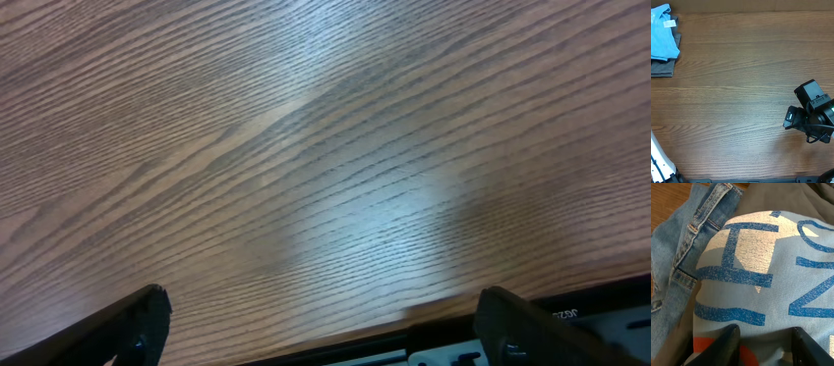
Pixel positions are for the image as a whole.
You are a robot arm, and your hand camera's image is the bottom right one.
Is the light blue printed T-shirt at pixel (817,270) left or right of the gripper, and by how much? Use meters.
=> 0.03 right
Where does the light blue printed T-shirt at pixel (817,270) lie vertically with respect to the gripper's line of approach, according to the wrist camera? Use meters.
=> 0.03 up
